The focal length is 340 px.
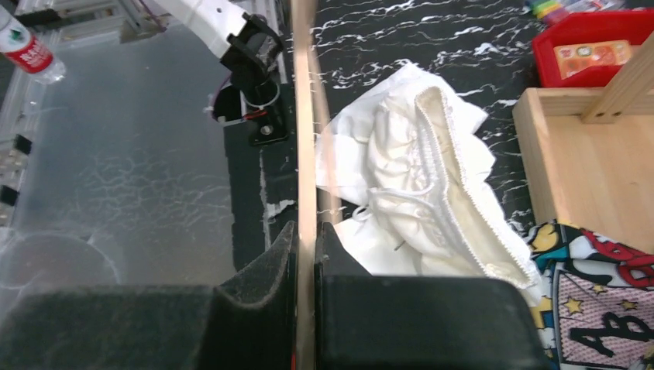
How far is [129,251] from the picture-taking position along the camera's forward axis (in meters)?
0.513

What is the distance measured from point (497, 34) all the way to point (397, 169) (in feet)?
1.264

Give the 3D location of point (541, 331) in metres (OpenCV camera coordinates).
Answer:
(0.235, 0.161, 0.363)

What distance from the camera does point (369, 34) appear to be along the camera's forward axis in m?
0.657

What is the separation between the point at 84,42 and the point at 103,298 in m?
0.952

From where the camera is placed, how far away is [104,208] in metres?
0.553

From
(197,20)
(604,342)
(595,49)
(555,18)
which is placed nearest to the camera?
(604,342)

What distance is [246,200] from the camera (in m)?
0.527

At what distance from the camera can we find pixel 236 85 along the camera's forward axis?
53.2 cm

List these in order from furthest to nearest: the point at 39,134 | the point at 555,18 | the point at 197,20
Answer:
the point at 39,134, the point at 555,18, the point at 197,20

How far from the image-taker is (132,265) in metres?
0.502

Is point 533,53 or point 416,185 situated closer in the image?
point 416,185

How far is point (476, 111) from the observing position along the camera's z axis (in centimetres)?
51.4

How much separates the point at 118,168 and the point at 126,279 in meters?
0.206

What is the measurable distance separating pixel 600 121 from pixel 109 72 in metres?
0.904

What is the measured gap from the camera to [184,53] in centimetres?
69.9

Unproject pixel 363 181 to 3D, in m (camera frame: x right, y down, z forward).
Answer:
(0.053, -0.005, 0.499)

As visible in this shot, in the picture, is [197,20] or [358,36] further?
[358,36]

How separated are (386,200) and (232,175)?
26.5 cm

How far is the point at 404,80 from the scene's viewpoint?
585mm

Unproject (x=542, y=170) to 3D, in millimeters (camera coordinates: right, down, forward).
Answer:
(288, -19, 446)

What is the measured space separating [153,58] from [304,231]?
73.7cm
